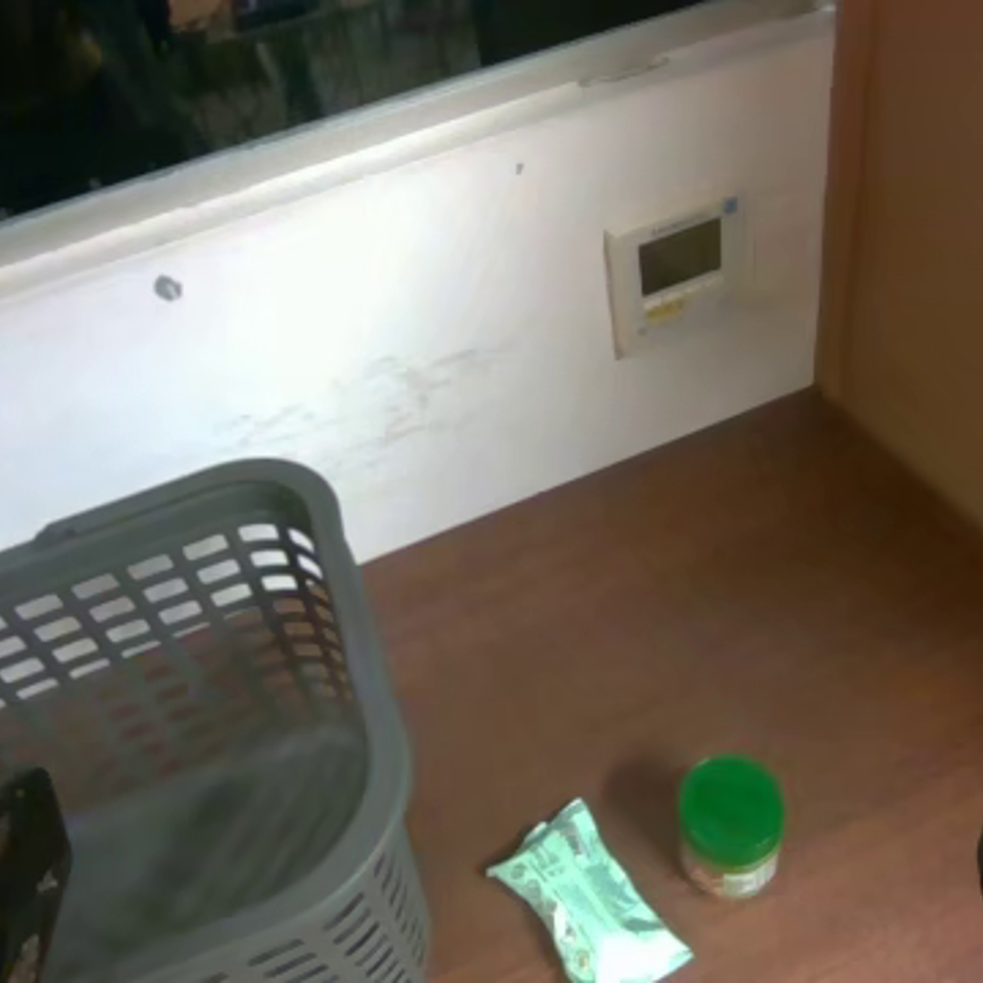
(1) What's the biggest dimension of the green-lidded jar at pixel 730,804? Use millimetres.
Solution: about 91 millimetres
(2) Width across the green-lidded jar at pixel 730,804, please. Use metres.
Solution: about 0.061 metres
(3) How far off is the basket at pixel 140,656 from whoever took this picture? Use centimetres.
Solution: about 61.5 centimetres
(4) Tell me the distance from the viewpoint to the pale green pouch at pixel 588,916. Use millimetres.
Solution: about 575 millimetres
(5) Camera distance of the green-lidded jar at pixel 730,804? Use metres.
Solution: about 0.556 metres
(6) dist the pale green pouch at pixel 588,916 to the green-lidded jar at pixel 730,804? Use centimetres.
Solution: about 12.0 centimetres
